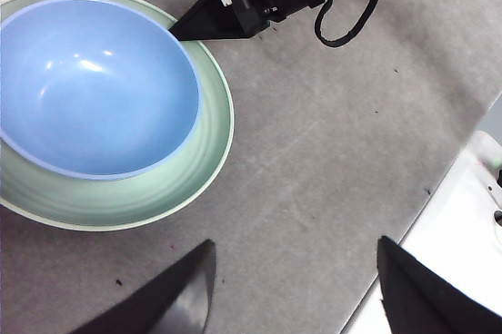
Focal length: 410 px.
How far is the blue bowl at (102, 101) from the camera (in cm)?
29.6
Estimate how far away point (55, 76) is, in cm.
30.6
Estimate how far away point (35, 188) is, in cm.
26.8
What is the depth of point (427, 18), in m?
0.61
